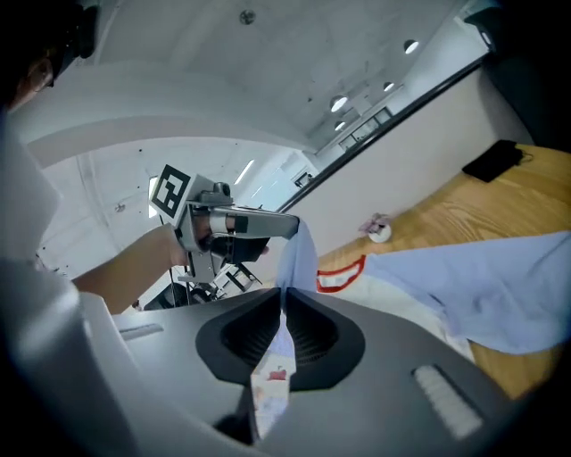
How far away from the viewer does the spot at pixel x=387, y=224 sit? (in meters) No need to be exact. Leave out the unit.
0.3
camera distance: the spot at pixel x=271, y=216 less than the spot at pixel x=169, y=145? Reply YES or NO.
YES
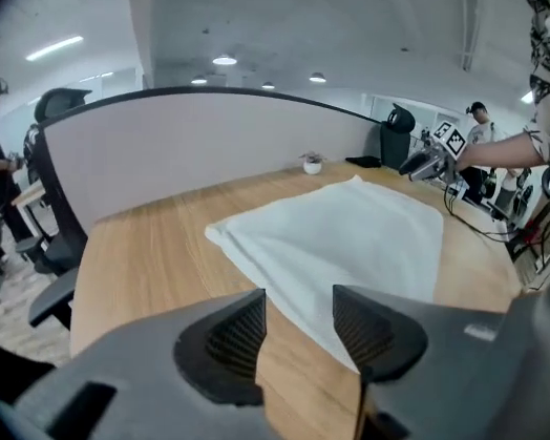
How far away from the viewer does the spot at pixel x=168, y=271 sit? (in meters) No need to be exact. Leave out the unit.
0.2
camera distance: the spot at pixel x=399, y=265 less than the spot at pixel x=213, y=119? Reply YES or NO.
YES
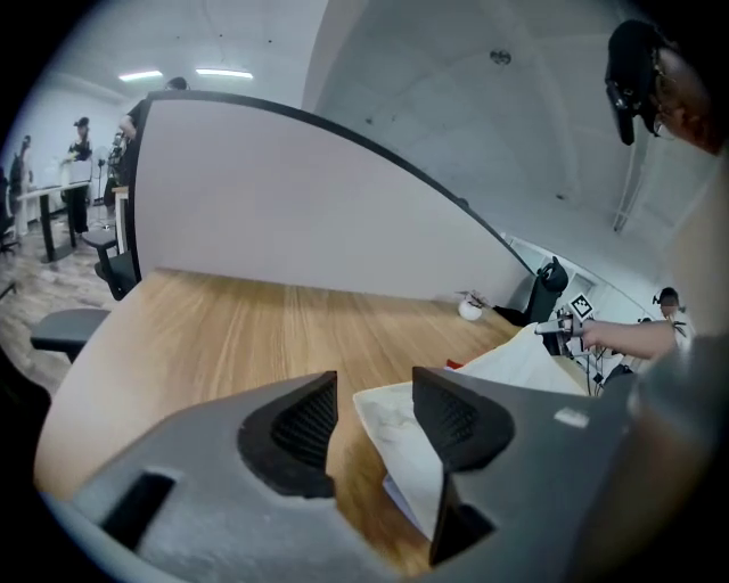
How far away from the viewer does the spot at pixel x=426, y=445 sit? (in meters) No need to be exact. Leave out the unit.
0.1
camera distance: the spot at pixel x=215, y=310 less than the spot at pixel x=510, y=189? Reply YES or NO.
YES
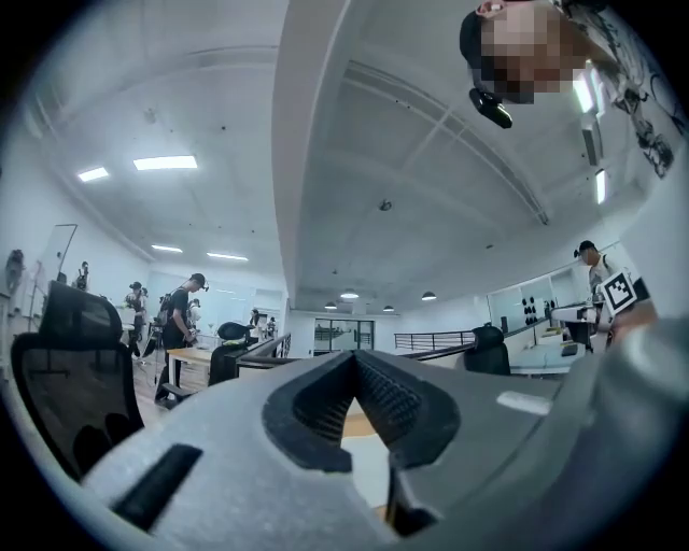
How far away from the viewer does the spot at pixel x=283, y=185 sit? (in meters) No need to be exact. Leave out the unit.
1.1
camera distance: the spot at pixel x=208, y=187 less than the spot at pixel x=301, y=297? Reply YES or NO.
YES
